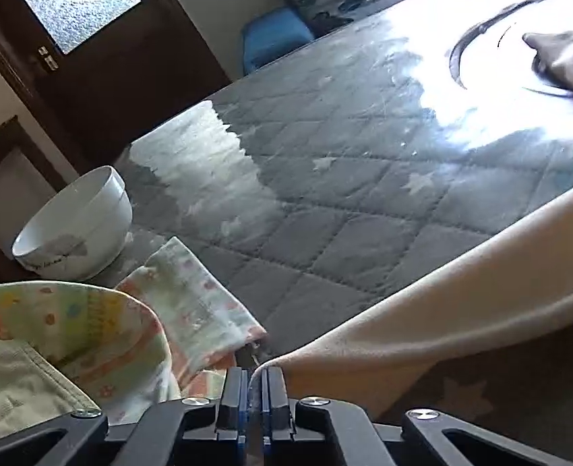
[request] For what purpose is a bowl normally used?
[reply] A bowl is normally used for holding food or liquids.
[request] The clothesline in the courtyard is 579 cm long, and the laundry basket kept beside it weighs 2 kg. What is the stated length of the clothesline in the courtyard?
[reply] The clothesline in the courtyard is 579 cm long.
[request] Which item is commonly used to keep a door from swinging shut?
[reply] A doorstop
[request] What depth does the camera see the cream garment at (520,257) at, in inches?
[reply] Roughly 7.5 in
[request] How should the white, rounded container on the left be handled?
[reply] Gently, keeping it upright
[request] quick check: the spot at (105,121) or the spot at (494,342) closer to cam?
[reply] The spot at (494,342)
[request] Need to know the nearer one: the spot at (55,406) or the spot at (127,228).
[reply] The spot at (55,406)
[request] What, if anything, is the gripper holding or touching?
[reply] A piece of cream fabric
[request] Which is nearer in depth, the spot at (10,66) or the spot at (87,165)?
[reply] The spot at (10,66)
